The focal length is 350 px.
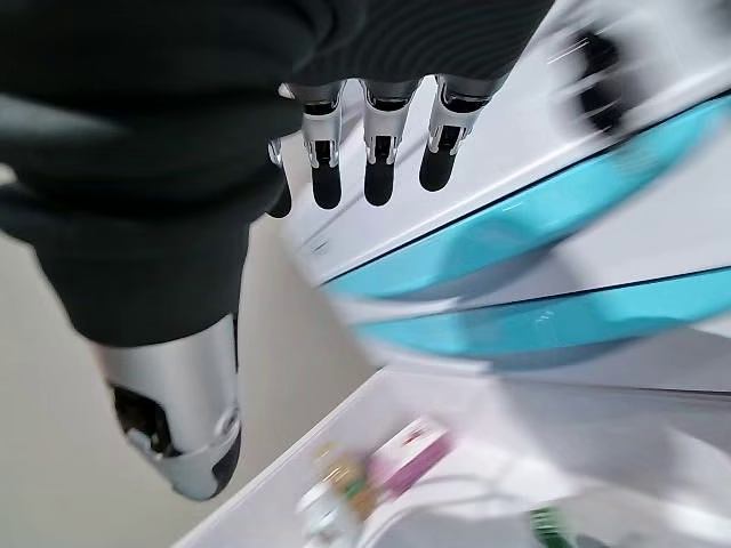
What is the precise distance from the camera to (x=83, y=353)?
24.71 inches

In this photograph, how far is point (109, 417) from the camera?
0.63m

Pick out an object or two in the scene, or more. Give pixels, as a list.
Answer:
- pink box [416,451]
